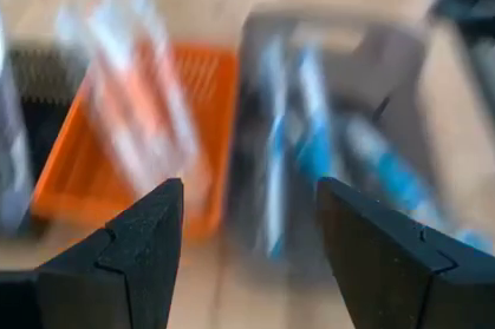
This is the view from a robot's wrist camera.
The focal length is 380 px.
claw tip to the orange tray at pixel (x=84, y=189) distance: 19.7 centimeters
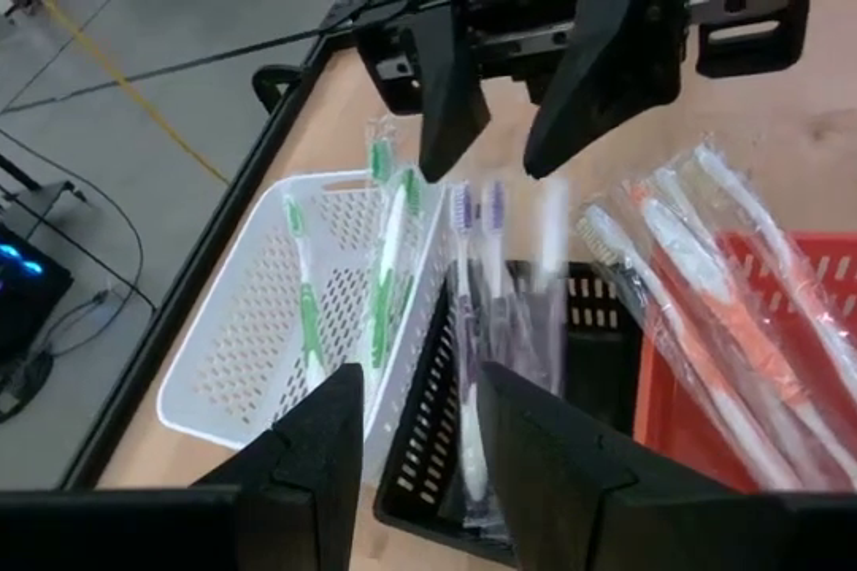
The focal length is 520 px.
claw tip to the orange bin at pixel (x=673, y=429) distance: 19.9 centimeters
